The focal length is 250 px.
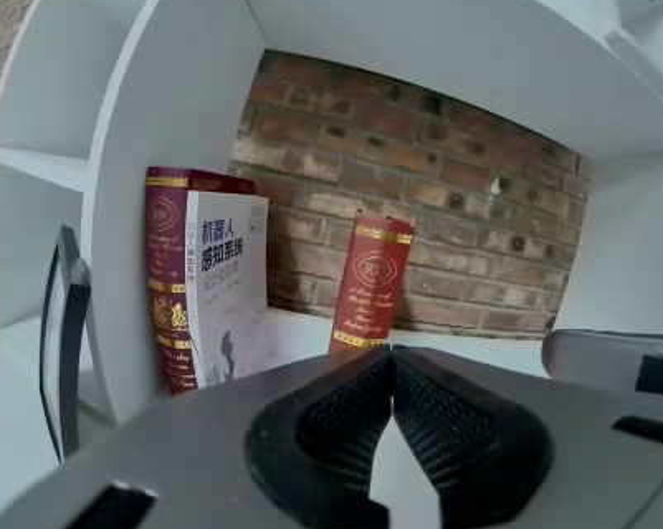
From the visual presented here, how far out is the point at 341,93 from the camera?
0.402 metres

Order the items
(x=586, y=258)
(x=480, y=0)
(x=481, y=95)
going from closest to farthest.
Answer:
(x=480, y=0) → (x=481, y=95) → (x=586, y=258)

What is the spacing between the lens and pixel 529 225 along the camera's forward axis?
43.6cm

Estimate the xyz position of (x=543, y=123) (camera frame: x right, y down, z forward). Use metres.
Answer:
(0.361, -0.238, 0.288)

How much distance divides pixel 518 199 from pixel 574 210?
18.6 centimetres

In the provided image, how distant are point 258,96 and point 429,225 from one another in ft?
1.373

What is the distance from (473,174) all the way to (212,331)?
0.500m

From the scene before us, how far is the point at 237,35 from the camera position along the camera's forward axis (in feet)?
0.794

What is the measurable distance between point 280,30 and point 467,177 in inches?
16.63

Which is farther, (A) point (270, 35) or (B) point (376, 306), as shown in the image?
(A) point (270, 35)

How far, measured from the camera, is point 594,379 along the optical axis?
8.2cm

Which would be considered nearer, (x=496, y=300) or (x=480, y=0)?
(x=480, y=0)

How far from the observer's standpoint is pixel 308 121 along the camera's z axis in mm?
421

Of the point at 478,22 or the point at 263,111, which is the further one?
the point at 263,111

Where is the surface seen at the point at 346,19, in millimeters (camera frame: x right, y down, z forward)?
(3, -298, 219)

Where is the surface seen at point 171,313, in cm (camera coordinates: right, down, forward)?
(-15.6, 5.0, 23.5)

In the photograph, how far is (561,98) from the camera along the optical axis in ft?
0.677

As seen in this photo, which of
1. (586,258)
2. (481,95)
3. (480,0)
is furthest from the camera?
(586,258)

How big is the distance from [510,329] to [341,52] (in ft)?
2.209

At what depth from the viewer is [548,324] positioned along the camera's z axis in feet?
1.619

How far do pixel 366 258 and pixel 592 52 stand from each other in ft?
1.067

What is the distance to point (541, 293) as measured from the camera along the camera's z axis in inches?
18.65

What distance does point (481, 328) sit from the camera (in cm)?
50.3
